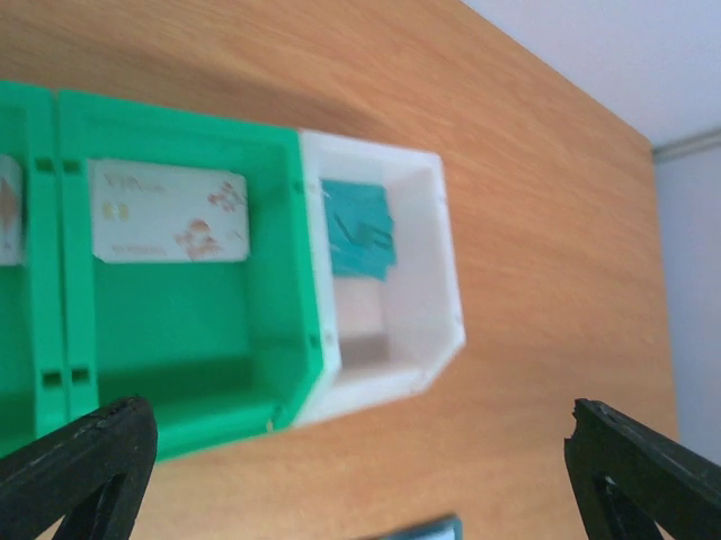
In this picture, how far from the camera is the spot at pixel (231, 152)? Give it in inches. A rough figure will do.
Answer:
roughly 10 in
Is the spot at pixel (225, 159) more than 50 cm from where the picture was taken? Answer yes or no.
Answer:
no
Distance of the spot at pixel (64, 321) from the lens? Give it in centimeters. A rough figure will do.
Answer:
roughly 18 cm
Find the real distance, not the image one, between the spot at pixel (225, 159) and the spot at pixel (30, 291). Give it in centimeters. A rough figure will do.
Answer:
roughly 13 cm
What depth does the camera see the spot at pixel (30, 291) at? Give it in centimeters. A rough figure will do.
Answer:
roughly 18 cm
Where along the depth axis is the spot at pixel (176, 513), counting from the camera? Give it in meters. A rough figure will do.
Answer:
roughly 0.26 m
